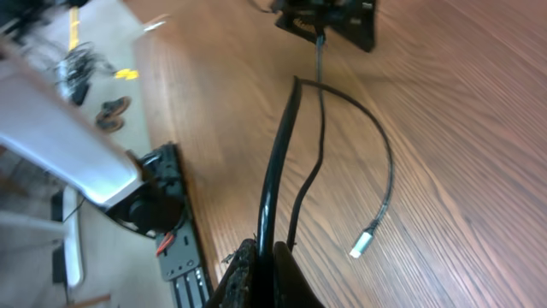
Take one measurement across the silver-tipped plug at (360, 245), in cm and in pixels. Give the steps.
Actual span: about 4.8 cm
Edges: (353, 256), (373, 228)
Apparent span = sqrt((373 - 353)^2 + (256 - 228)^2) = 34 px
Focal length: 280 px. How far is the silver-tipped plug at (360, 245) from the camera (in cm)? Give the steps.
Distance = focal length * actual span / apparent span = 280 * 4.8 / 34 = 39.5 cm
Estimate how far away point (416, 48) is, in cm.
47.7
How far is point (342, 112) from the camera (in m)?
0.474
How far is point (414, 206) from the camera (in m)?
0.382
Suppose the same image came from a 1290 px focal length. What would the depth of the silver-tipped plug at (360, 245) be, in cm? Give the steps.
Distance = focal length * actual span / apparent span = 1290 * 4.8 / 34 = 182.1 cm
